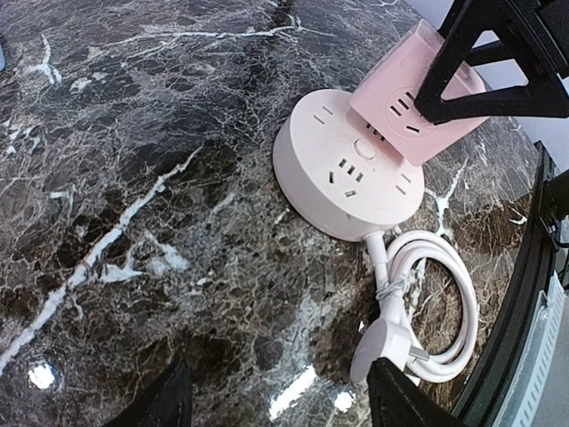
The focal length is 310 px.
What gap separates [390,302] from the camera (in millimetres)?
152

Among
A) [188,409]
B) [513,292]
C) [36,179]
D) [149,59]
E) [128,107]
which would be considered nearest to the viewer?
[188,409]

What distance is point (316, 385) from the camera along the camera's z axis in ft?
0.462

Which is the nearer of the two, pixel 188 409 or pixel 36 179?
pixel 188 409

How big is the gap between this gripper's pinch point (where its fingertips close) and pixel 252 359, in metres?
0.049

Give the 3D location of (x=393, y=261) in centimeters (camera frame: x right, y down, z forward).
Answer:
(7.3, 3.0, 18.1)

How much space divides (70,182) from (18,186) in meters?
0.033

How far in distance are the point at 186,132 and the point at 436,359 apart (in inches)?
8.51

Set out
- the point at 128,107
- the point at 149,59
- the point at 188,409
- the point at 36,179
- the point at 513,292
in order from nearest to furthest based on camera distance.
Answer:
the point at 188,409, the point at 36,179, the point at 128,107, the point at 149,59, the point at 513,292

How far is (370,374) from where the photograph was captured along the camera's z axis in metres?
0.097

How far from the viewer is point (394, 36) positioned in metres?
0.353

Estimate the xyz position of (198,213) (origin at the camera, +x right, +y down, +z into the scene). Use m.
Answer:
(-0.041, 0.000, 0.158)

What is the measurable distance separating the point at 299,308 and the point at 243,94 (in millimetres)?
146

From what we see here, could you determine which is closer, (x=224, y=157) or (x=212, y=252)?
(x=212, y=252)

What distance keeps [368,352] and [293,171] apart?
10.3 centimetres

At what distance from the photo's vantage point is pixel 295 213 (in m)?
0.178

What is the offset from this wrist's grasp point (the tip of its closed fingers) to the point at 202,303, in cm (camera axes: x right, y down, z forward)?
(-3.8, -1.1, 4.7)

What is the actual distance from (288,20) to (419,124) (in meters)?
0.203

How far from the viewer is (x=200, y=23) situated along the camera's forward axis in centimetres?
22.4

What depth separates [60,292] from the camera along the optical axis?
116 mm

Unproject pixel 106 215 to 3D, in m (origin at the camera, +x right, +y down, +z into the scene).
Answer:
(-0.087, 0.001, 0.139)

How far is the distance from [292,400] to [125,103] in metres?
0.196

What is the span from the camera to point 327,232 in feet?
0.578

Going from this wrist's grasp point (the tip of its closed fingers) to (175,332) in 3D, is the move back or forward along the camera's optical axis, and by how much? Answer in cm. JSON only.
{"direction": "forward", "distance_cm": 3.7}

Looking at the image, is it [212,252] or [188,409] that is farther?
[212,252]

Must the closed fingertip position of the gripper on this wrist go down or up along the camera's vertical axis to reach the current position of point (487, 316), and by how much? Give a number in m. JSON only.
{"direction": "down", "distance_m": 0.031}

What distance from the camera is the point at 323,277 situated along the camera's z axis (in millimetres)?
168
